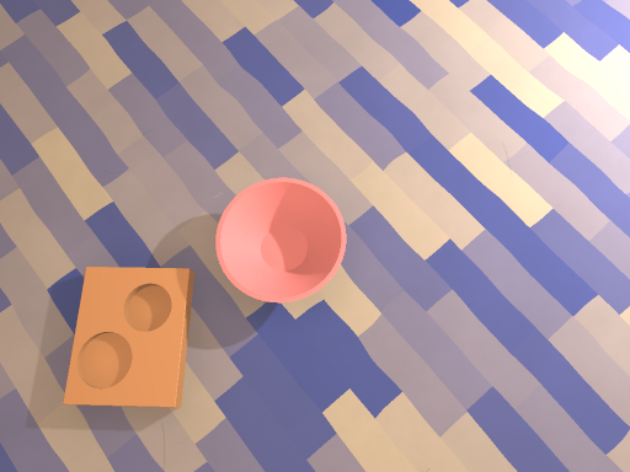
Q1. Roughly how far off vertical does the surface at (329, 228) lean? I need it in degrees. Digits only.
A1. 43

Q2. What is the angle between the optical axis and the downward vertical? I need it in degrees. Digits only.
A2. 18

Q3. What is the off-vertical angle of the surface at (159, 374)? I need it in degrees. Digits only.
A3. 90

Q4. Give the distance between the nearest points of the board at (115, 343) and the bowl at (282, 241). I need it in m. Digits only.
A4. 0.03

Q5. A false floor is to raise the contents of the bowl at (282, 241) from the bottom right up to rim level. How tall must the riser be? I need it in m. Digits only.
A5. 0.03

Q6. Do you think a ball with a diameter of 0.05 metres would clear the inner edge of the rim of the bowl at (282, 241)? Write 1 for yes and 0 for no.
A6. 1

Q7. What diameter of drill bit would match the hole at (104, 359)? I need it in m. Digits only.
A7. 0.04

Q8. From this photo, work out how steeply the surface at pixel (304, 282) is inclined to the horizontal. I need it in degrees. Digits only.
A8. 47

